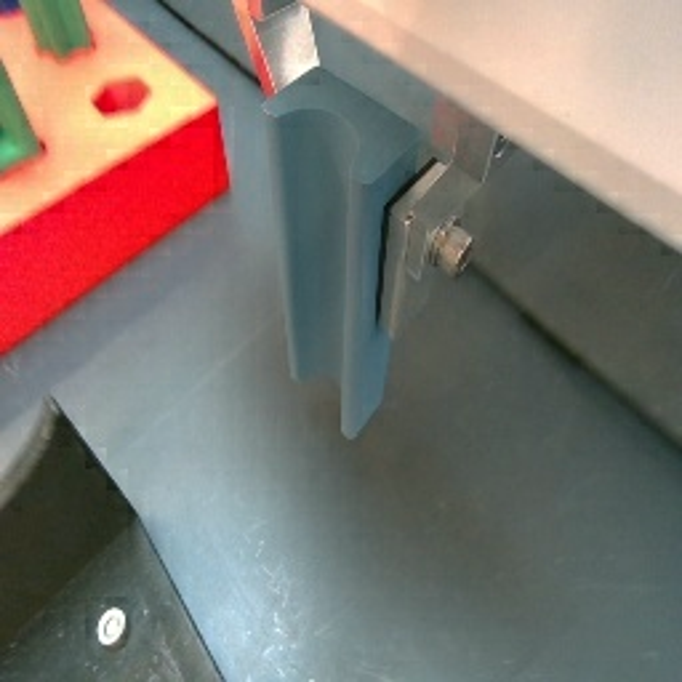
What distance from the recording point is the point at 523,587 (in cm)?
17.6

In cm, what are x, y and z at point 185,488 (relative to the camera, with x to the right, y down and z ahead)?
(-6.9, 5.2, 19.3)

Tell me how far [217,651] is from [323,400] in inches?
3.79

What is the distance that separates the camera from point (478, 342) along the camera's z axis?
9.29 inches

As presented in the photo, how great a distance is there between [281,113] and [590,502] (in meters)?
0.19

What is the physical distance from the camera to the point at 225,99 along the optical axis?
1.137ft

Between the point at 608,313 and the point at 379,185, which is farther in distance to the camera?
the point at 608,313

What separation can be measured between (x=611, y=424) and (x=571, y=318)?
0.150ft

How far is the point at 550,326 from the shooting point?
0.757 feet

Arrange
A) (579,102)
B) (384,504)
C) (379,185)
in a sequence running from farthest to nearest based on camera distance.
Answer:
(384,504) → (379,185) → (579,102)

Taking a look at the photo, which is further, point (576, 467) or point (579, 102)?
point (576, 467)

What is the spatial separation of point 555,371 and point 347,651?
0.509 feet

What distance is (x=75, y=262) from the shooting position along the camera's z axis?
9.12 inches

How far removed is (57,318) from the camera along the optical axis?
9.32 inches

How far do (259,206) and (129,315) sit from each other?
0.10 metres

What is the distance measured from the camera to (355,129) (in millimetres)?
112

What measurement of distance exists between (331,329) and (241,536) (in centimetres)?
8.3

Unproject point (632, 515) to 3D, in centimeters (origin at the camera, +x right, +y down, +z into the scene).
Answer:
(13.9, 6.1, 19.1)

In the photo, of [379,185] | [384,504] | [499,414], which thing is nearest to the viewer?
[379,185]

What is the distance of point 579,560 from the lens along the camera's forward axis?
181 mm

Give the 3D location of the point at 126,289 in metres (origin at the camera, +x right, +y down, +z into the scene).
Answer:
(-0.124, -0.023, 0.248)

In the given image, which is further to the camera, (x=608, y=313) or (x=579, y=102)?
(x=608, y=313)

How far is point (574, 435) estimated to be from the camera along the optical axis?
21.0 centimetres
